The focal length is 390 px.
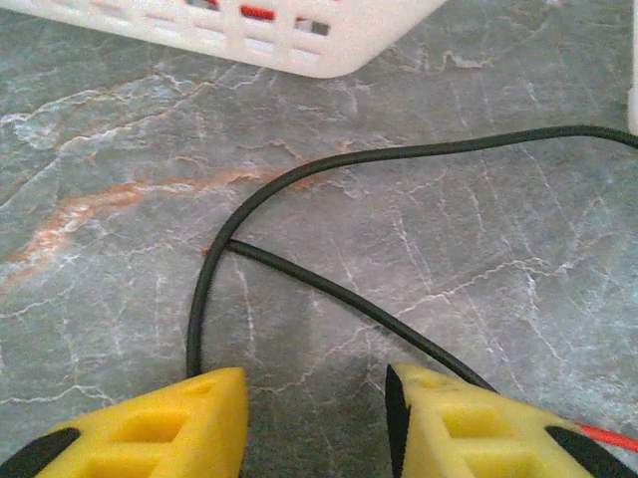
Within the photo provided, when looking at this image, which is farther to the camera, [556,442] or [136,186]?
[136,186]

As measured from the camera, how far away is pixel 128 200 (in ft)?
0.32

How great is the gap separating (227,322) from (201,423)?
0.03 m

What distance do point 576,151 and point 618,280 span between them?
4.1cm

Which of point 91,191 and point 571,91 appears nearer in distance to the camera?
point 91,191

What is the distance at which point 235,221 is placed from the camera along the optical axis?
9.9 cm

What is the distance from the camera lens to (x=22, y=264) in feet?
0.30

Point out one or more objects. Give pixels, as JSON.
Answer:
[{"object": "black cable", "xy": [296, 173]}]

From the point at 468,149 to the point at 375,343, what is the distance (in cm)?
6.2

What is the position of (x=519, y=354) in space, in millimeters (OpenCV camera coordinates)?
(56, 31, 106)

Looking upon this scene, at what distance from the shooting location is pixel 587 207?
0.12 m

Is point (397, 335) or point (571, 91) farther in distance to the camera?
point (571, 91)

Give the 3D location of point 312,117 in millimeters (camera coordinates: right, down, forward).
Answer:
(0, -34, 109)

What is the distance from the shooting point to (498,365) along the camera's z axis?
10.5 cm

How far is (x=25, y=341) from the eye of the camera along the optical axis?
0.291ft

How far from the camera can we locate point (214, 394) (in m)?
0.08

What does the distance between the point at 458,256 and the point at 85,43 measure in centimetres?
11.5

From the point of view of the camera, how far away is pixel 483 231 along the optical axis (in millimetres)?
111
